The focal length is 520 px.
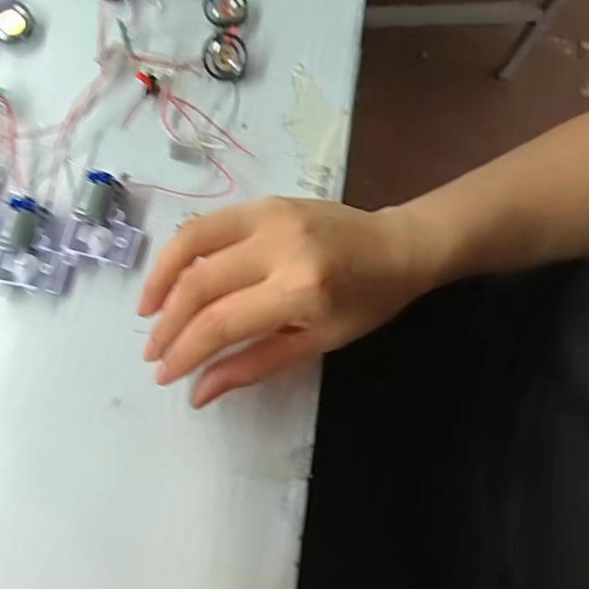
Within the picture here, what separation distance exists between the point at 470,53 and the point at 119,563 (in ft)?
3.662

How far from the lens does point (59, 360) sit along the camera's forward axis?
0.265 metres

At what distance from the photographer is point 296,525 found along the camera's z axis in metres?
0.257

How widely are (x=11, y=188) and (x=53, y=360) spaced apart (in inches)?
3.88

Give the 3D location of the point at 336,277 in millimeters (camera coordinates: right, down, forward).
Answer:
(17, -8, 216)

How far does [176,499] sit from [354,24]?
0.926ft

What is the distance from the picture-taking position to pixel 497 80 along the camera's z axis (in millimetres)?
1139

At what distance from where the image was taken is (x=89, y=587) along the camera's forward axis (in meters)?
0.247

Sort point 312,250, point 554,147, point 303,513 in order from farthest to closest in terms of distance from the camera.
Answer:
1. point 554,147
2. point 303,513
3. point 312,250

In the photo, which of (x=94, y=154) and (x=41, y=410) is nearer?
(x=41, y=410)

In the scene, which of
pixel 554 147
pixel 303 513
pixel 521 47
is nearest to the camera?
pixel 303 513

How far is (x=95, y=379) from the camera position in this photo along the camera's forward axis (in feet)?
0.867

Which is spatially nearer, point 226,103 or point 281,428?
point 281,428

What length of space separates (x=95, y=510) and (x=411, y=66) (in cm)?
108.5

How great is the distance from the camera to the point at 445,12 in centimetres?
91.1

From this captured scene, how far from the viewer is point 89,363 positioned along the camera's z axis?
266 mm

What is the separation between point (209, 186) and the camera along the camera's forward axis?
28.7 cm

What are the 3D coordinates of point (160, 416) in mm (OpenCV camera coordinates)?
(-68, 61, 262)

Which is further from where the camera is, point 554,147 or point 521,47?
point 521,47

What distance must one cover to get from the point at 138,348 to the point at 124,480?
64mm

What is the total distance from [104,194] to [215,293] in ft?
0.321

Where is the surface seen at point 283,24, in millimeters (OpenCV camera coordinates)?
(-7, -166, 308)

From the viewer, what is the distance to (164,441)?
0.259 m
